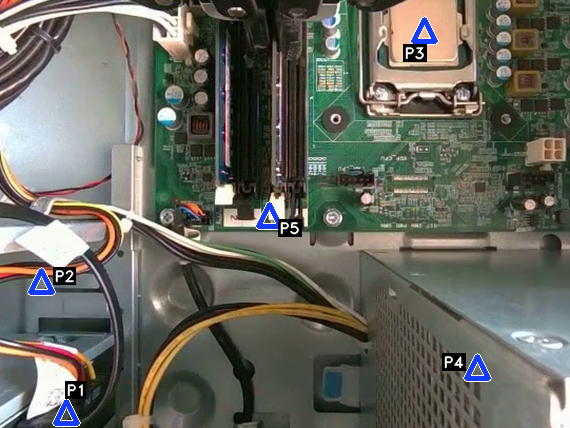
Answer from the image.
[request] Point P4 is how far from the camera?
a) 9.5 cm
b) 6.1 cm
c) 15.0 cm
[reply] b
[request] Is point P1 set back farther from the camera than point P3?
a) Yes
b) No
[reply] b
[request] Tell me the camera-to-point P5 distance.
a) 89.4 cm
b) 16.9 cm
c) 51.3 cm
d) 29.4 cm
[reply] b
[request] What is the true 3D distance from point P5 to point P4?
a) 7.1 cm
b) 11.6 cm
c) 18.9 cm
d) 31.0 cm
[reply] b
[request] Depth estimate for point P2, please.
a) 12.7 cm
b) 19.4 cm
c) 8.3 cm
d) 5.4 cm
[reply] b
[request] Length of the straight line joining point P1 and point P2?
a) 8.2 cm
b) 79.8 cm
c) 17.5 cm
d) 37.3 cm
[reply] a
